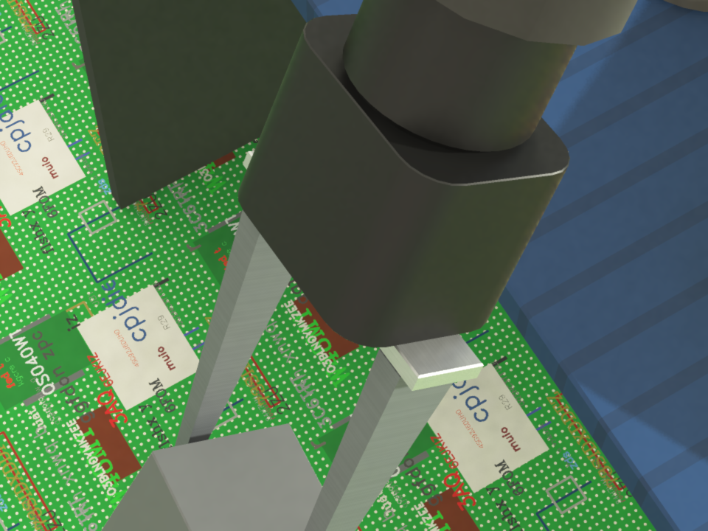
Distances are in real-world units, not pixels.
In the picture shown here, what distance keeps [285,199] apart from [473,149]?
63mm

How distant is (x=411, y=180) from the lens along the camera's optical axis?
20.92 inches

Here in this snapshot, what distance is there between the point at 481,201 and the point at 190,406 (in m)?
0.169

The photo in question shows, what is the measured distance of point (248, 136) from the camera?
2.162 m

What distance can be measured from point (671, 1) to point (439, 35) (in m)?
0.676

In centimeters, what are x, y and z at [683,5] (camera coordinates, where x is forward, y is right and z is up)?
(116.9, 18.7, 14.8)

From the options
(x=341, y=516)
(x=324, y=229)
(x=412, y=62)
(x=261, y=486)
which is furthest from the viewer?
(x=261, y=486)

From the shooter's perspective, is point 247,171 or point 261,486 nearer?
point 247,171

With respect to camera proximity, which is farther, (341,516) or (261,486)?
(261,486)

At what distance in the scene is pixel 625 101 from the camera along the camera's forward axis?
114.9 cm

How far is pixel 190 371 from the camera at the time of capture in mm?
2068

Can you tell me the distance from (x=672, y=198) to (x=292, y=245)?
1.914 ft

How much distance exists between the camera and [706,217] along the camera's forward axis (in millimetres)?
1120

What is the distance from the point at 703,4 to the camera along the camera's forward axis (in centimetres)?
116.3

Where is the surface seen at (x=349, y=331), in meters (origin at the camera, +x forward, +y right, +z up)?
(0.562, -0.001, -0.018)

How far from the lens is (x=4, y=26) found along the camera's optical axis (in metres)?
2.229

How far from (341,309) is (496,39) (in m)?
0.090

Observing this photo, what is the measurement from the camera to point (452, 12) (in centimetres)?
51.5

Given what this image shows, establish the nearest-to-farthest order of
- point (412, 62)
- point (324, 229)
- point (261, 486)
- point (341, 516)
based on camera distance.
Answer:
point (412, 62)
point (324, 229)
point (341, 516)
point (261, 486)

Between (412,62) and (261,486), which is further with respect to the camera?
(261,486)

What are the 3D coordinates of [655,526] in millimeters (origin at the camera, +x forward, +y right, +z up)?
(1074, 157, -136)

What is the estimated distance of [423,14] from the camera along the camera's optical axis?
52.0 centimetres

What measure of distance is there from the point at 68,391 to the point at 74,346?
4.9 centimetres
